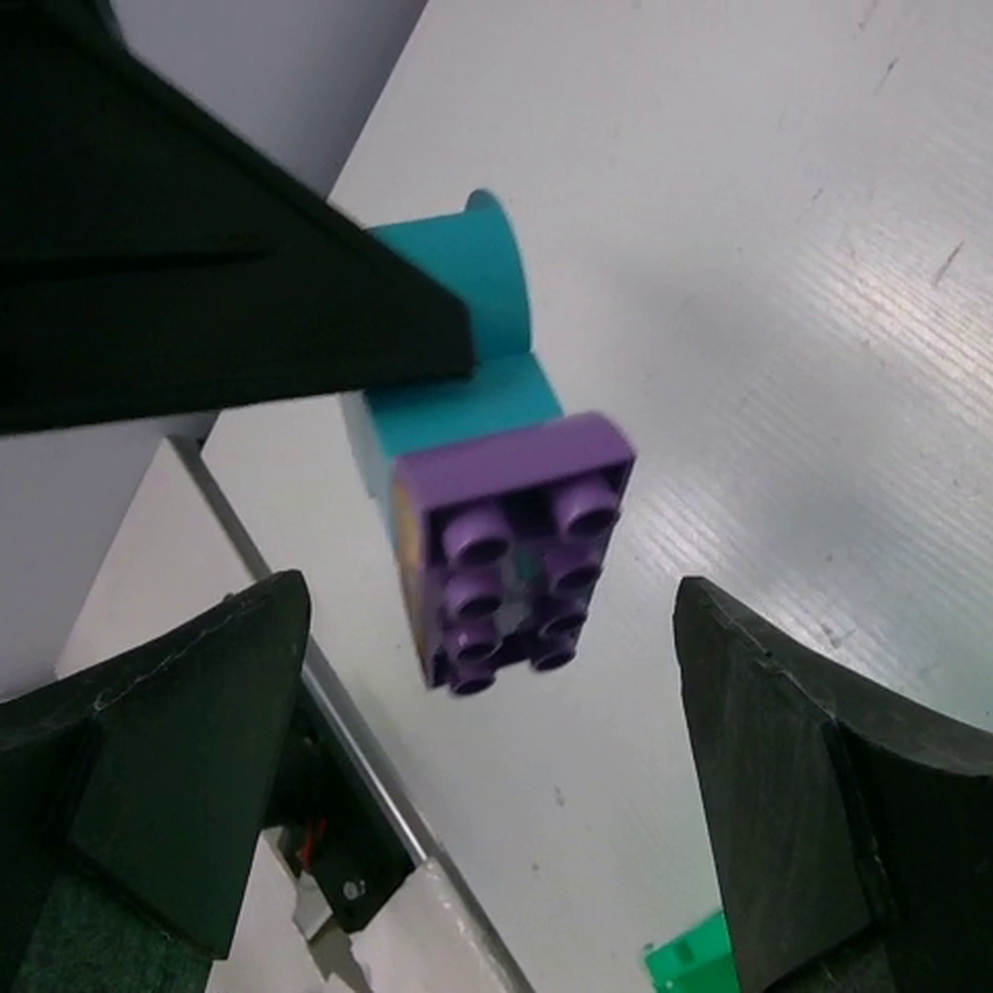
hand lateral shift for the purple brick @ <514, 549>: 0.005 m right.
